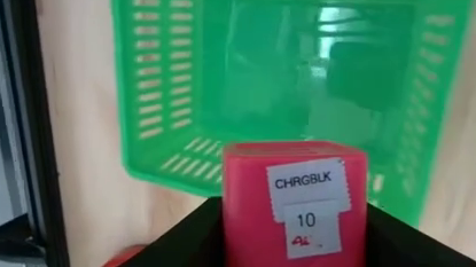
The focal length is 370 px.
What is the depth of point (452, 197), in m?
0.194
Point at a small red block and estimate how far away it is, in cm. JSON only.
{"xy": [295, 241], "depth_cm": 7.9}
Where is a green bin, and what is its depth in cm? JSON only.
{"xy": [229, 78], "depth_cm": 22.3}
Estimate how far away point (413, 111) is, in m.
0.179
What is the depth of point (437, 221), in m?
0.201
